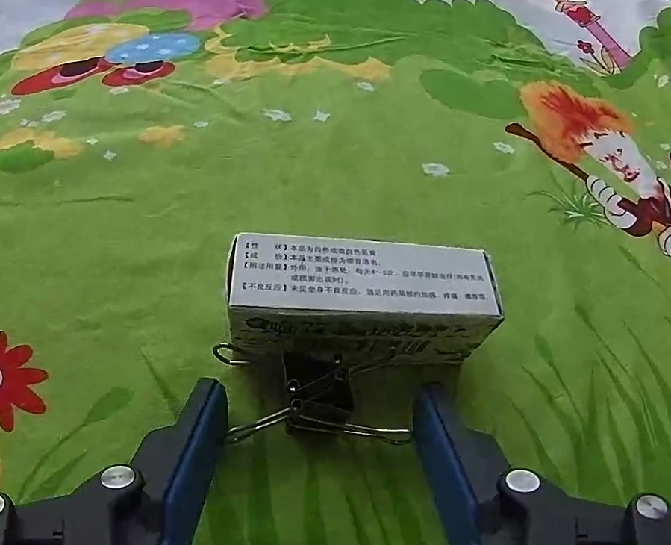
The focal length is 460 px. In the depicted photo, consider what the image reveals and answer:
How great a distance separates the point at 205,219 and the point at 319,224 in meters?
0.042

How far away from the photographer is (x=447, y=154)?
0.211 meters

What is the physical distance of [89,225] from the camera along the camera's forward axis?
15.3 cm

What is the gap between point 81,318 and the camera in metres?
0.131

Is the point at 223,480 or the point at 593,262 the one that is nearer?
the point at 223,480

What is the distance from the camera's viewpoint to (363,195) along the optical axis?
0.603ft

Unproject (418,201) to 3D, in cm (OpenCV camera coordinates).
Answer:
(3.5, -3.0, 18.8)

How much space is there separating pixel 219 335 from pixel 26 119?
157mm

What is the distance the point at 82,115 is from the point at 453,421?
0.204m

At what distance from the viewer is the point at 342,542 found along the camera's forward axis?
10.8 cm

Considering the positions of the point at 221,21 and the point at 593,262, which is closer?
the point at 593,262

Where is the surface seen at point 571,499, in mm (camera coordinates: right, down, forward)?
(44, 42, 69)

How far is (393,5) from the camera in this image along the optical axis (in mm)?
299

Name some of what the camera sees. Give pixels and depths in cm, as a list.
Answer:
- black binder clip (319, 399): 11.8 cm
- small white medicine box (364, 299): 11.4 cm
- cartoon tablecloth (103, 239): 15.1 cm

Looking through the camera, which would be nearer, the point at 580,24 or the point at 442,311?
the point at 442,311

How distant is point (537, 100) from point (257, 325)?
0.824 feet

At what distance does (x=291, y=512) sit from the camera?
11.1 cm

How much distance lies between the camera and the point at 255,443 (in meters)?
0.121
